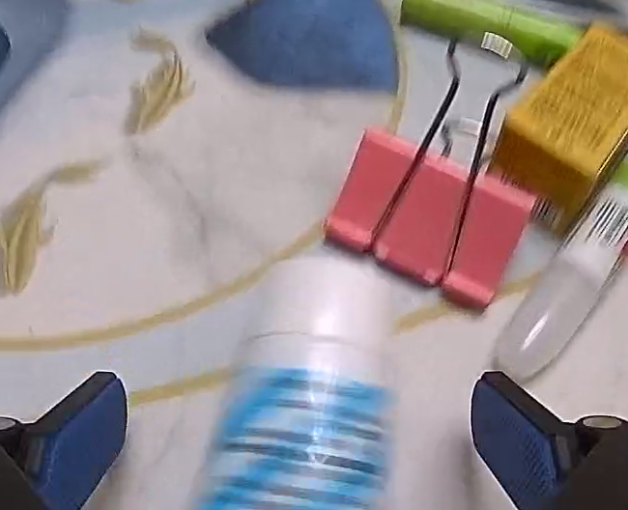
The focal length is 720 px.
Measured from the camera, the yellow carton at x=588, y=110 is twenty centimetres away.
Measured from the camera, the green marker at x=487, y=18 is twenty-five centimetres away.
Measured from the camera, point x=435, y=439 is eighteen centimetres away.
